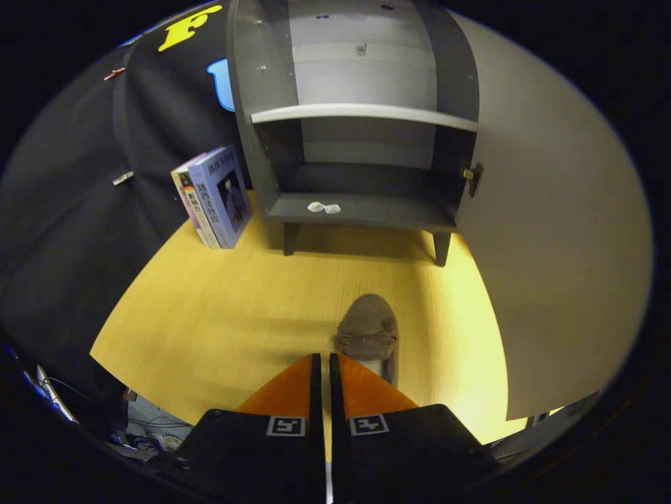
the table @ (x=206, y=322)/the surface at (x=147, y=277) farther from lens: surface at (x=147, y=277)
